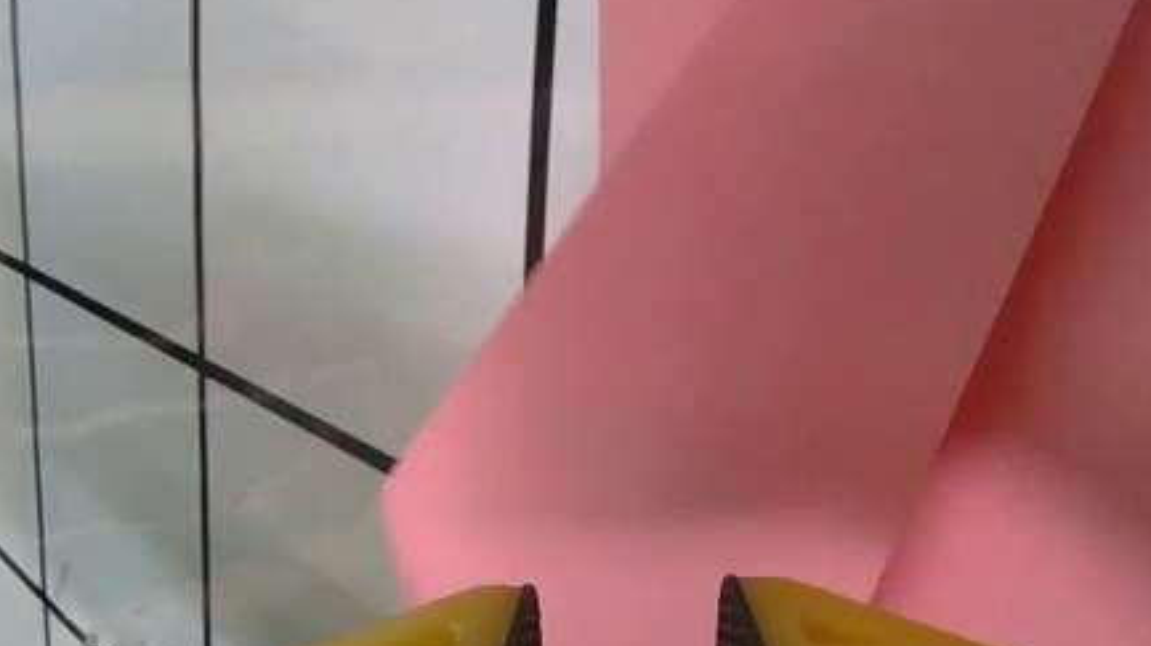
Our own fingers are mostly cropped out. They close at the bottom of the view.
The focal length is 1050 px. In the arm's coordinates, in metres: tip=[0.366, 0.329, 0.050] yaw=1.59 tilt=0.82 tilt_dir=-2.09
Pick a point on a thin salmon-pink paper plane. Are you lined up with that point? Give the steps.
Thin salmon-pink paper plane: pixel (913, 198)
Going straight down, the gripper lands at: (847, 527)
Offset right in the image: about 0.016 m
Offset up in the image: about 0.039 m
Image right, in the arm's axes = (cos(yaw), sin(yaw)) = (cos(1.59), sin(1.59)) = (-0.019, 1.000)
Image up, in the arm's axes = (-sin(yaw), cos(yaw)) = (-1.000, -0.019)
Move = offset right * image right + offset up * image up = 0.016 * (-0.019, 1.000) + 0.039 * (-1.000, -0.019) = (-0.039, 0.015) m
New position = tip + move = (0.366, 0.329) + (-0.039, 0.015) = (0.327, 0.344) m
Length of the move = sqrt((-0.039)^2 + 0.015^2) = 0.042 m
Lined up (within 0.02 m)? 0.042 >= 0.02, so no
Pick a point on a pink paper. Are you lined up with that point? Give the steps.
Pink paper: pixel (719, 389)
Going straight down, the gripper lands at: (847, 527)
Offset right in the image: about -0.001 m
Offset up in the image: about 0.020 m
Image right, in the arm's axes = (cos(yaw), sin(yaw)) = (cos(1.59), sin(1.59)) = (-0.019, 1.000)
Image up, in the arm's axes = (-sin(yaw), cos(yaw)) = (-1.000, -0.019)
Move = offset right * image right + offset up * image up = -0.001 * (-0.019, 1.000) + 0.020 * (-1.000, -0.019) = (-0.020, -0.001) m
New position = tip + move = (0.366, 0.329) + (-0.020, -0.001) = (0.346, 0.328) m
Length of the move = sqrt((-0.020)^2 + (-0.001)^2) = 0.02002 m
Lined up (within 0.02 m)? 0.02002 >= 0.02, so no
